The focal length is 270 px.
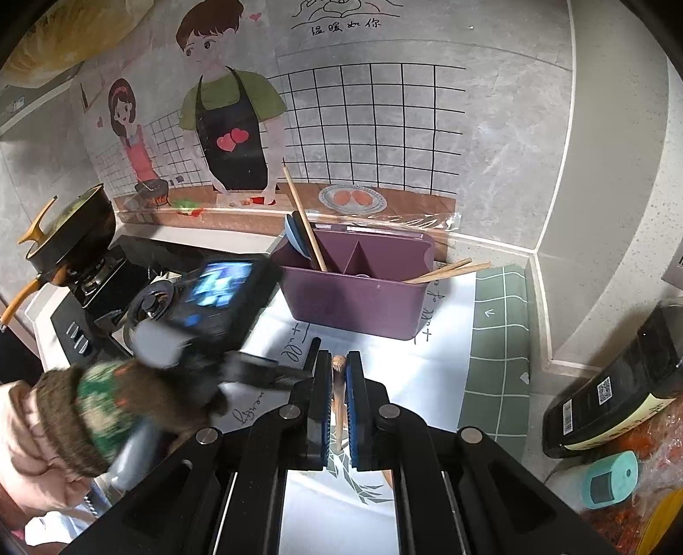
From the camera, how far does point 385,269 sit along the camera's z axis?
353 millimetres

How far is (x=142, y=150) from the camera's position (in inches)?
20.31

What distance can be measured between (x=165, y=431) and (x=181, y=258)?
19.57 inches

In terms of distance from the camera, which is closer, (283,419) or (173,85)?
(283,419)

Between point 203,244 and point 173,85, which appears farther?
point 203,244

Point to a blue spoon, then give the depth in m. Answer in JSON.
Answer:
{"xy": [295, 237], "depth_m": 0.334}

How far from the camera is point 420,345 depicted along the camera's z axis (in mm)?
329

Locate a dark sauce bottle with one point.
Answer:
(613, 386)

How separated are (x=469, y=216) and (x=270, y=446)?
1.302 ft

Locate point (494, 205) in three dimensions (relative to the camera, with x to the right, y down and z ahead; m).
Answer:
(0.222, -0.107, 0.336)

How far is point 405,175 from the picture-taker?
36.7 centimetres

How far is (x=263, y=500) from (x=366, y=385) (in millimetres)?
61

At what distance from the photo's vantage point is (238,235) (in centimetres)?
56.6

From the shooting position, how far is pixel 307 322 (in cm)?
37.5

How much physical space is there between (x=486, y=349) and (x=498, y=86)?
1.094 ft

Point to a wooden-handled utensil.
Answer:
(338, 386)

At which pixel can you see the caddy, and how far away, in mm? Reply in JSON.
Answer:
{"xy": [356, 298], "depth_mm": 307}

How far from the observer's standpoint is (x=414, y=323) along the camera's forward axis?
0.31 meters

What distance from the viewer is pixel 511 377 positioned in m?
0.26

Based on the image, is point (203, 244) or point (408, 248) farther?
point (203, 244)

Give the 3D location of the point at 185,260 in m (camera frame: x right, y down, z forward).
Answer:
(-0.346, -0.041, 0.526)
